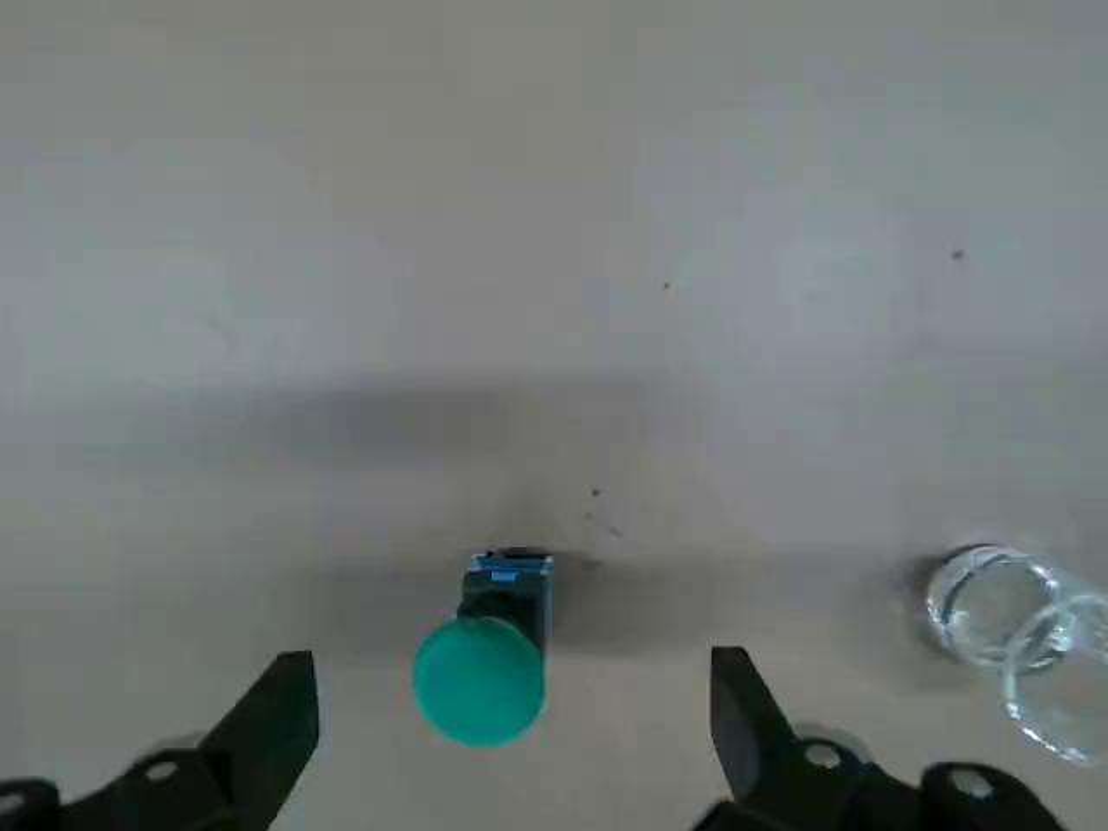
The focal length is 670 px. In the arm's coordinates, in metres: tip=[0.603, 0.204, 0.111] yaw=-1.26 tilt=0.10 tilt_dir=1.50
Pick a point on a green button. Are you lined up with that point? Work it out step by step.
Green button: pixel (482, 681)
Spot straight below the gripper: (560, 538)
Gap right in the image: about -0.015 m
Gap up in the image: about -0.020 m
Image right, in the arm's axes = (cos(yaw), sin(yaw)) = (cos(-1.26), sin(-1.26)) = (0.306, -0.952)
Image up, in the arm's axes = (-sin(yaw), cos(yaw)) = (0.952, 0.306)
Move = gap right * image right + gap up * image up = -0.015 * (0.306, -0.952) + (-0.020) * (0.952, 0.306) = (-0.024, 0.008) m
New position = tip + move = (0.603, 0.204) + (-0.024, 0.008) = (0.579, 0.212) m
Distance to move = sqrt((-0.024)^2 + 0.008^2) = 0.025 m
Lined up (within 0.02 m)? 0.025 >= 0.02, so no
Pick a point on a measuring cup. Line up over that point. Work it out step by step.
Measuring cup: pixel (1024, 627)
Spot straight below the gripper: (560, 538)
Gap right in the image: about 0.172 m
Gap up in the image: about -0.032 m
Image right, in the arm's axes = (cos(yaw), sin(yaw)) = (cos(-1.26), sin(-1.26)) = (0.306, -0.952)
Image up, in the arm's axes = (-sin(yaw), cos(yaw)) = (0.952, 0.306)
Move = gap right * image right + gap up * image up = 0.172 * (0.306, -0.952) + (-0.032) * (0.952, 0.306) = (0.022, -0.174) m
New position = tip + move = (0.603, 0.204) + (0.022, -0.174) = (0.625, 0.030) m
Distance to move = sqrt(0.022^2 + (-0.174)^2) = 0.175 m
Lined up before moving (within 0.02 m)? 0.175 >= 0.02, so no
